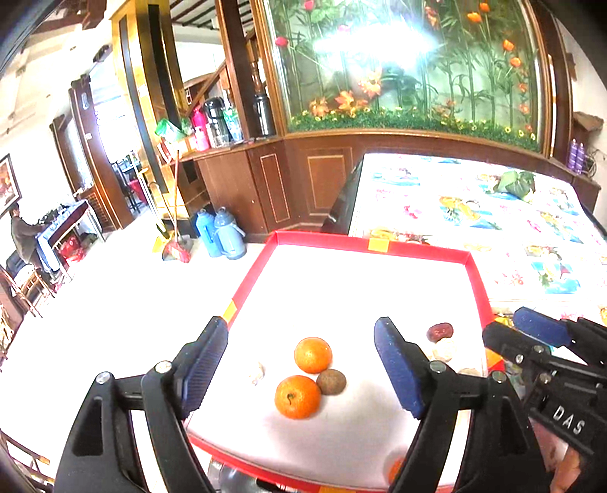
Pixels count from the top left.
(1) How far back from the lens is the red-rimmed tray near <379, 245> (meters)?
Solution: 0.27 m
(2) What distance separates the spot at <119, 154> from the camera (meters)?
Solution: 2.50 m
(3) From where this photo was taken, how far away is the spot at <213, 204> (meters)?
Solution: 1.61 m
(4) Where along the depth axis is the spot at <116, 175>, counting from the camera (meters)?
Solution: 2.48 m
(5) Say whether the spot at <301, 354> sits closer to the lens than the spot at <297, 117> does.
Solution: yes
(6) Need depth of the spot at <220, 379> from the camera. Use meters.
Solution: 0.18 m
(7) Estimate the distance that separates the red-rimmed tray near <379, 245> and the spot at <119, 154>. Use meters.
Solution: 3.93 m
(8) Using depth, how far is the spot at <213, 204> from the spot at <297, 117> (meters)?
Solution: 0.86 m
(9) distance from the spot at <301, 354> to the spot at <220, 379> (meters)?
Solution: 0.08 m
